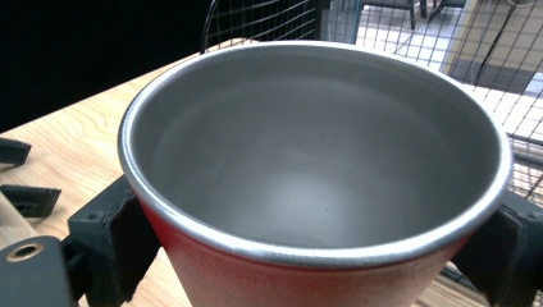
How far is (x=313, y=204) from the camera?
5.04 inches

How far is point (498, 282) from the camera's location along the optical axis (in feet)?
0.21

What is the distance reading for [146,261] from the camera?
0.08m

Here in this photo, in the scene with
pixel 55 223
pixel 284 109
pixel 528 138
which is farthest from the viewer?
pixel 528 138

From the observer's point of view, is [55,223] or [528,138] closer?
[55,223]

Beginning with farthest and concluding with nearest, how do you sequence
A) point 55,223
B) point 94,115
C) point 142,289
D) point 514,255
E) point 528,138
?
point 94,115
point 528,138
point 55,223
point 142,289
point 514,255

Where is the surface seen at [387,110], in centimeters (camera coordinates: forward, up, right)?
(9.8, 1.5, 4.1)

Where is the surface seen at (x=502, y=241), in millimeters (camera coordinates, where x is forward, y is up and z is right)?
(64, -20, 54)

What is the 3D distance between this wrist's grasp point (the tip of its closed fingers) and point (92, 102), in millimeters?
385

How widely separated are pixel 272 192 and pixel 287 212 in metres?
0.01

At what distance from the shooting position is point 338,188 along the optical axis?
0.12 metres

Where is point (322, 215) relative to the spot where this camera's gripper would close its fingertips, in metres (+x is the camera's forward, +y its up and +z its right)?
(0.014, -0.022, 0.014)

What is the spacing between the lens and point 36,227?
0.23m

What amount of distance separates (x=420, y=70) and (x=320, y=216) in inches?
2.83

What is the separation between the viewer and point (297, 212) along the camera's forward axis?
0.13 metres

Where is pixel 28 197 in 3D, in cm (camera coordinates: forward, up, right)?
(21.0, -3.4, -18.4)

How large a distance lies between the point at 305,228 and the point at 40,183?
0.896ft

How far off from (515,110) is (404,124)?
0.38m

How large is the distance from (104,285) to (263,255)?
0.05 meters

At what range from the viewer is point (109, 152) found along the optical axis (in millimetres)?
298

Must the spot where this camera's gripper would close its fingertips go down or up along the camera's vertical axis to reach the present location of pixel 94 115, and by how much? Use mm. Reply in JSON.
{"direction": "up", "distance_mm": 55}

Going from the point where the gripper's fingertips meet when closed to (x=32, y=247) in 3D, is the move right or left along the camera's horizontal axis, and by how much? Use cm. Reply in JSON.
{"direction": "left", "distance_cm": 6.1}

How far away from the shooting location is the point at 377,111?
0.10 metres

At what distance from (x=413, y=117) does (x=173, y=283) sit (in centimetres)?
17.6

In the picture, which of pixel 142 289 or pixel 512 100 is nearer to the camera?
pixel 142 289

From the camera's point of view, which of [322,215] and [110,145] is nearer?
[322,215]

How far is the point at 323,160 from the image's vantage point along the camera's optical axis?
4.85 inches
